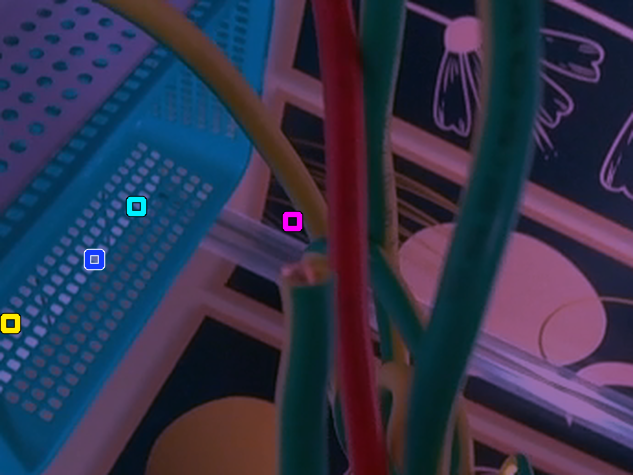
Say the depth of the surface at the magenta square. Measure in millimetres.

853

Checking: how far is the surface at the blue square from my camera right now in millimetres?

628

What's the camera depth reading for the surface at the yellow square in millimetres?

582

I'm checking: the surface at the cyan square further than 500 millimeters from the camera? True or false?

true

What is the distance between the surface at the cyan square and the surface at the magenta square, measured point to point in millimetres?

232

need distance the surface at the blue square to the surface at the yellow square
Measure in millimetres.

83

